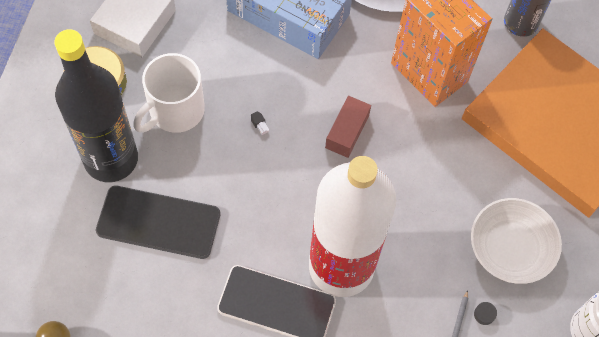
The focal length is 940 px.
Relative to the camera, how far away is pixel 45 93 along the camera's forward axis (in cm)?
134.7

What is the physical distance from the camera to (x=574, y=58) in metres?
1.361

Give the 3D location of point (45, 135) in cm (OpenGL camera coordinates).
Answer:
(-35.5, 4.6, -132.0)

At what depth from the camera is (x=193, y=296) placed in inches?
48.45

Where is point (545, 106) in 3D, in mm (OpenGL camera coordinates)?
(345, 87, -1327)

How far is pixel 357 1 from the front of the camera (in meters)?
1.410

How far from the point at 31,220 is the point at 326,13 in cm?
49.8

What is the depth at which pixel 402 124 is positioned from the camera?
4.408 feet

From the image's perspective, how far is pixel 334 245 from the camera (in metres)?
1.071

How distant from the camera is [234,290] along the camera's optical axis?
1227mm

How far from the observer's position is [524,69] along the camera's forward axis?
1351 millimetres

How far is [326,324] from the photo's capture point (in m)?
1.212

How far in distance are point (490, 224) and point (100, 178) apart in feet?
1.746

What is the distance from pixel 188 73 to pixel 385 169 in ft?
1.001

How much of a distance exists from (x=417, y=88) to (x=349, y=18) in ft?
0.502

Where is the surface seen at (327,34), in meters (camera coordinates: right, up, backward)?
(0.040, 0.192, -1.355)
